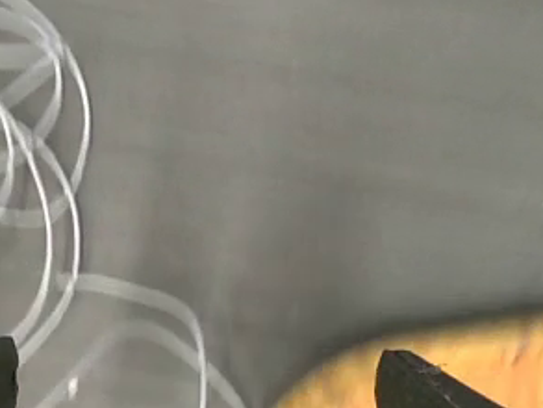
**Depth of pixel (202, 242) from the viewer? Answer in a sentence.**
From where the picture was taken, pixel (202, 242) is about 24.7 centimeters away.

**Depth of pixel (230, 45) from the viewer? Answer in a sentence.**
From where the picture was taken, pixel (230, 45) is about 25.2 centimeters away.

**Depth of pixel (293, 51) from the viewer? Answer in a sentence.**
From where the picture was taken, pixel (293, 51) is about 25.0 centimeters away.

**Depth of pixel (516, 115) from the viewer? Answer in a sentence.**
From where the picture was taken, pixel (516, 115) is about 24.5 centimeters away.

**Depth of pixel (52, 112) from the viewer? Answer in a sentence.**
From where the picture was taken, pixel (52, 112) is about 25.3 centimeters away.

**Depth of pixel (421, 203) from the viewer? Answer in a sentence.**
From where the picture was taken, pixel (421, 203) is about 24.4 centimeters away.

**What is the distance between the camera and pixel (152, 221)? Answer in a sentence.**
In camera coordinates, pixel (152, 221) has a depth of 24.8 centimeters.

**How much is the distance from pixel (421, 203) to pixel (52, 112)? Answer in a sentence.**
A string stretched from pixel (421, 203) to pixel (52, 112) would measure 13.0 centimeters.

